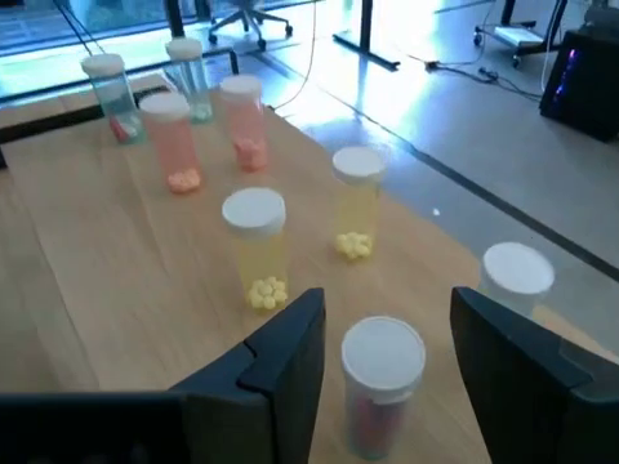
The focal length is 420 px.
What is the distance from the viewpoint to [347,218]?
223 mm

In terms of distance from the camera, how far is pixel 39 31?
3.431 metres

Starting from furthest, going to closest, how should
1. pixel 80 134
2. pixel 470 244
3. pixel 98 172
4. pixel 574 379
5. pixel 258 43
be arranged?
1. pixel 258 43
2. pixel 470 244
3. pixel 80 134
4. pixel 98 172
5. pixel 574 379

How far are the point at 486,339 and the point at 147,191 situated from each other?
0.262 m

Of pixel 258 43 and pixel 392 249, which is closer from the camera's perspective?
pixel 392 249

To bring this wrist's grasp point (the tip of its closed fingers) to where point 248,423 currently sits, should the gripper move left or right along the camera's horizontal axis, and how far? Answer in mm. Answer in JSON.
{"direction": "left", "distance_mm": 30}

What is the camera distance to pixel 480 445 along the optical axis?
0.542 ft

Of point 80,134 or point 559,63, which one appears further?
point 559,63

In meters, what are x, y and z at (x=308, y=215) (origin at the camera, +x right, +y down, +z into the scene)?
(0.000, -0.010, 0.271)

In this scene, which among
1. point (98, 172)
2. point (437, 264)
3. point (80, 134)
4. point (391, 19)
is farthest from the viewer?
point (391, 19)

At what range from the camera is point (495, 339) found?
0.250 feet

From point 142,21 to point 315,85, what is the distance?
1.643m

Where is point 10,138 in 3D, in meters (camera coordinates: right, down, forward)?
(-0.404, -0.127, 0.612)

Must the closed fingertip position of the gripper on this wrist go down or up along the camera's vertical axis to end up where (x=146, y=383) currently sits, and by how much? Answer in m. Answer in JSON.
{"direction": "down", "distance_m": 0.048}

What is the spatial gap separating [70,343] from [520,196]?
1.958 metres

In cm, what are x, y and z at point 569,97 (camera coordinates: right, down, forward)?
(153.9, -80.1, 231.4)

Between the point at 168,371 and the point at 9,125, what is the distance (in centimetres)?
61.9

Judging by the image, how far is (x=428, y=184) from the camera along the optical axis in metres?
1.983

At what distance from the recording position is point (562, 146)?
222.0 cm

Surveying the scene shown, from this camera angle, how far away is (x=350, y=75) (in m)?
2.953

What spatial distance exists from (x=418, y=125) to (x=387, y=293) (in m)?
2.366

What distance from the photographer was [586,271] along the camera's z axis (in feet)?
5.021

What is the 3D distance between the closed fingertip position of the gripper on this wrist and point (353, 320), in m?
0.109

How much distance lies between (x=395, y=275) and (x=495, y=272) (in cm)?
8.9

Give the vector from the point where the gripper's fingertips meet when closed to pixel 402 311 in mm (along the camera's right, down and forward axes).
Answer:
(27, 23, 109)

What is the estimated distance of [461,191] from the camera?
76.35 inches

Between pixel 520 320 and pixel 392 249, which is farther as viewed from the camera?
pixel 392 249
